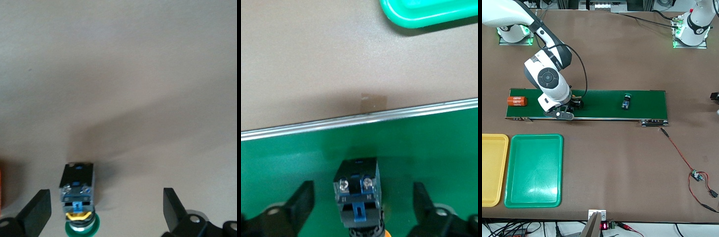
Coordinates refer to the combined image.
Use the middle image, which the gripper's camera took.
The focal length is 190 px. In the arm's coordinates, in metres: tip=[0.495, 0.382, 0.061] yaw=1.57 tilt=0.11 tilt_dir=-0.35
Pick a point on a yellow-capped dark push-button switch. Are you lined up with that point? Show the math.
Yellow-capped dark push-button switch: at (357, 192)
Spot straight below the gripper: (365, 188)
Error right in the image ~ -0.002 m
Error up in the image ~ 0.019 m, ignoring height (the point only appears below the landing spot because of the viewpoint)
Image right, in the arm's axes = (cos(yaw), sin(yaw)) = (cos(1.57), sin(1.57)) = (0.001, 1.000)
Image up, in the arm's axes = (-sin(yaw), cos(yaw)) = (-1.000, 0.001)
Move = error right * image right + error up * image up = -0.002 * (0.001, 1.000) + 0.019 * (-1.000, 0.001) = (-0.019, -0.002) m
Goal = tip + move = (0.495, 0.382) + (-0.019, -0.002) = (0.476, 0.380) m
Length of the move = sqrt((-0.019)**2 + (-0.002)**2) = 0.019 m
Lined up (within 0.02 m)? 0.019 < 0.02, so yes
